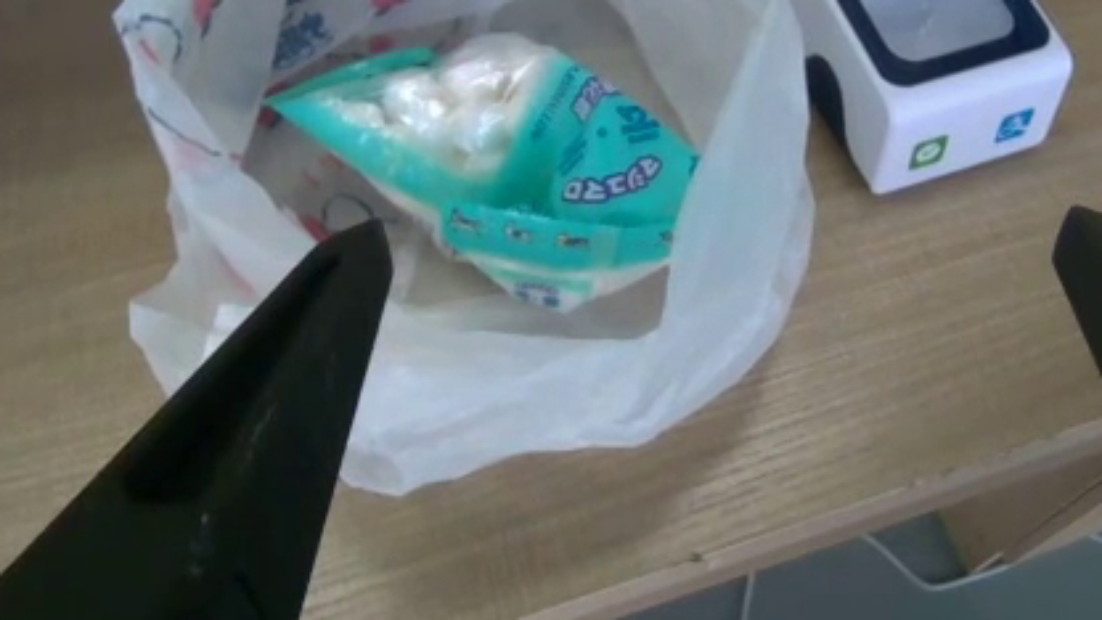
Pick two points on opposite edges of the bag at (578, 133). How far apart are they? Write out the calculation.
Physical size ≈ 22.8 cm
Endpoints: (163, 152), (806, 123)
Size in the image = √((806 − 163)² + (152 − 123)²) = 644 px
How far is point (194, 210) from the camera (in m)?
0.30
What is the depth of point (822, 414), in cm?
34.4
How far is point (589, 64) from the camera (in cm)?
42.6
